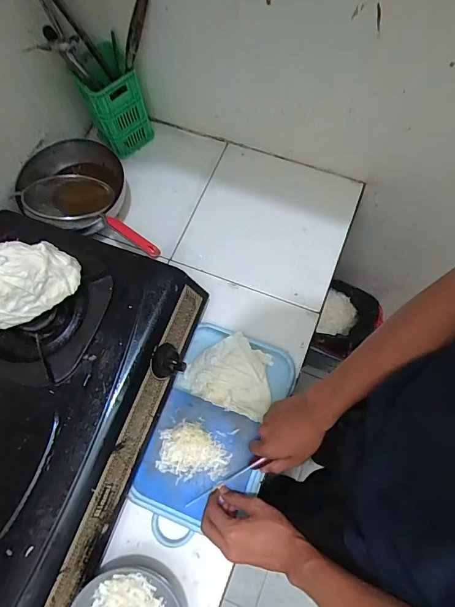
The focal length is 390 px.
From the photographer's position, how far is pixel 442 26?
0.504 meters

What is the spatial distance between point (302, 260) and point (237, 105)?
31.9cm

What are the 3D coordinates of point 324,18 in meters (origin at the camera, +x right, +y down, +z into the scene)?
(0.133, -0.392, 0.534)

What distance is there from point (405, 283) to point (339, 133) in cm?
48.7

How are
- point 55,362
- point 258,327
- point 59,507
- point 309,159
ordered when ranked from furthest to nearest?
point 309,159 > point 258,327 > point 55,362 > point 59,507

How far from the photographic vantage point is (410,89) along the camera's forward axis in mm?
575

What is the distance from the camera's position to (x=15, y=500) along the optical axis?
1.645ft

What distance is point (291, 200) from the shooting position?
0.798 metres

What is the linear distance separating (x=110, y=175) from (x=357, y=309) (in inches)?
31.10

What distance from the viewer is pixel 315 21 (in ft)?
1.772

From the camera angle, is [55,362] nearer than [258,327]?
Yes

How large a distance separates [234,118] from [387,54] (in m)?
0.290

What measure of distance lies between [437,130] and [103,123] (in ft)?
1.930

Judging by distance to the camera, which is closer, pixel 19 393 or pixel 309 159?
pixel 19 393

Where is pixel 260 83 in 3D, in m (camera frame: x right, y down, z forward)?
(0.058, -0.387, 0.682)

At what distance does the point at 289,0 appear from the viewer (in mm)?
520

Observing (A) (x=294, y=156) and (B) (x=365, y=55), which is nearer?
(B) (x=365, y=55)

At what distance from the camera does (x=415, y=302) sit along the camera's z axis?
42.5cm

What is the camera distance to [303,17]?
539mm

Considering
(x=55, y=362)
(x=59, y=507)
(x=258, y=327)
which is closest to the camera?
(x=59, y=507)

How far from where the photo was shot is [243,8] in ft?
1.781

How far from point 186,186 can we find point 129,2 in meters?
0.299

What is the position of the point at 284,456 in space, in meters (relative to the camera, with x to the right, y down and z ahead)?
(0.081, 0.215, 0.545)
